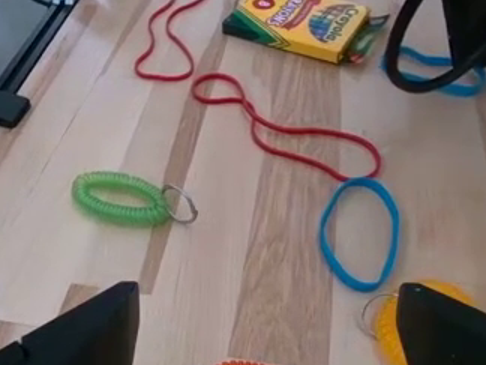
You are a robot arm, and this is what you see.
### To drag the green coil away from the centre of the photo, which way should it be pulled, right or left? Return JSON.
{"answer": "left"}

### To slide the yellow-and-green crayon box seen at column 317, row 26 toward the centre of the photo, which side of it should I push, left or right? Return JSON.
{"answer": "right"}

